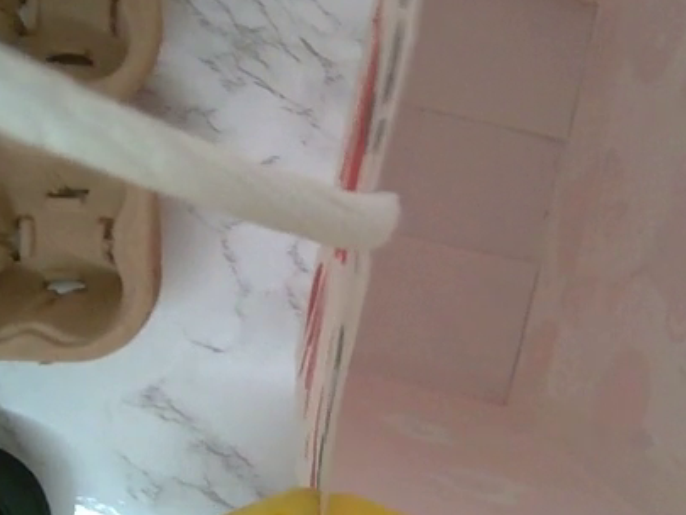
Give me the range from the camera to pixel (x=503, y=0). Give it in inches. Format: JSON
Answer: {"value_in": 13.3}
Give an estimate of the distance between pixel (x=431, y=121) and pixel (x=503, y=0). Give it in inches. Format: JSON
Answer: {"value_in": 2.8}
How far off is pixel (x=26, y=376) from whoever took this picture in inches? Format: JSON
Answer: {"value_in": 13.0}
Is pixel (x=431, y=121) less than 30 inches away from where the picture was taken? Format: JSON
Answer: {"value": true}
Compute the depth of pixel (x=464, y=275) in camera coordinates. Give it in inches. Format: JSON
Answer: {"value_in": 13.4}
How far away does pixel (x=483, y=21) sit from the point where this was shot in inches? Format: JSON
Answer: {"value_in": 13.3}
